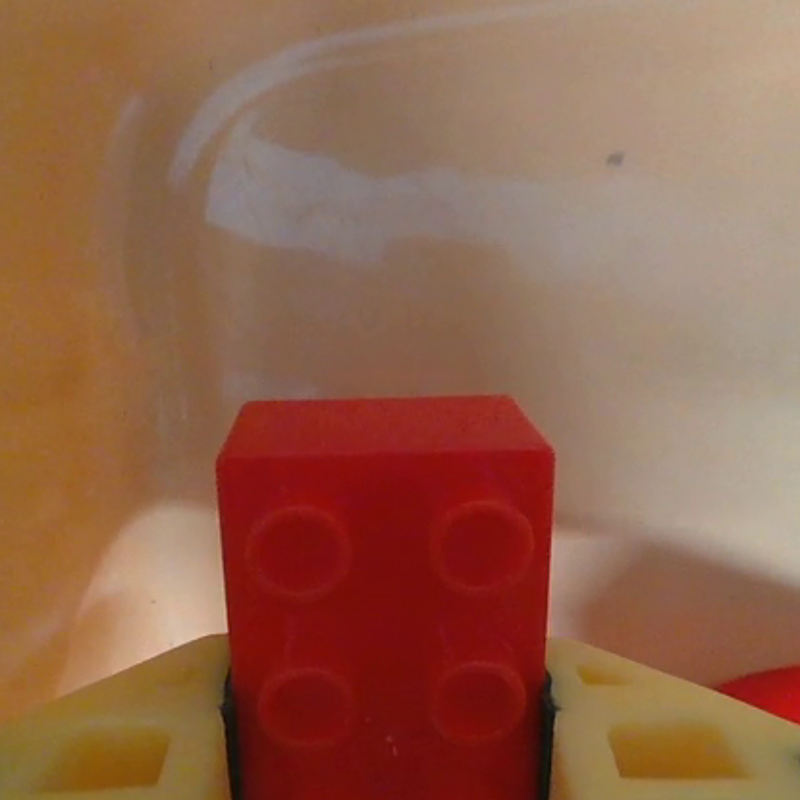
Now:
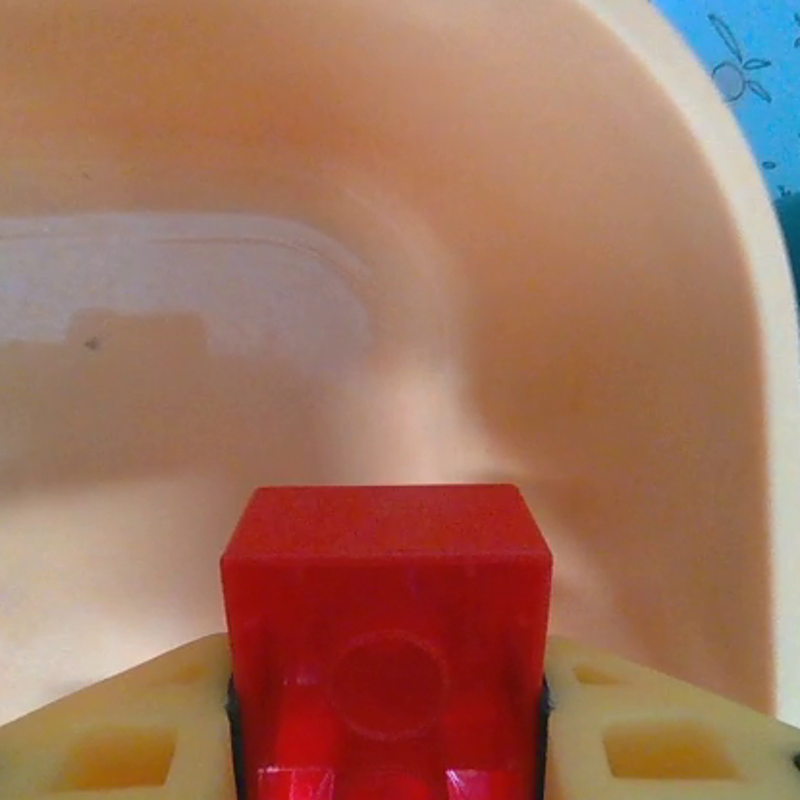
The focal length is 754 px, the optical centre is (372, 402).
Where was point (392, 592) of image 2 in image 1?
moved
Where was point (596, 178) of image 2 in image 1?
out of view
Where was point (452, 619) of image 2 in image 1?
moved
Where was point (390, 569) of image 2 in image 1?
moved
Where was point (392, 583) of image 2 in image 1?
moved
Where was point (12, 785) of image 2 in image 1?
on the gripper
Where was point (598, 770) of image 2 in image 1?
on the gripper
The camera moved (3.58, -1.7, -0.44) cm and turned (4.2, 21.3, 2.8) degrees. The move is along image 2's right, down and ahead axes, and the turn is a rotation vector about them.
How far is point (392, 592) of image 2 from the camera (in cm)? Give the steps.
Match in image 1: it moved, so can't triangulate
Depth by eye ~ 6.9 cm
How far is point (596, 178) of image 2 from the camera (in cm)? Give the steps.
Match in image 1: out of view, so can't triangulate
Depth by eye ~ 8.6 cm
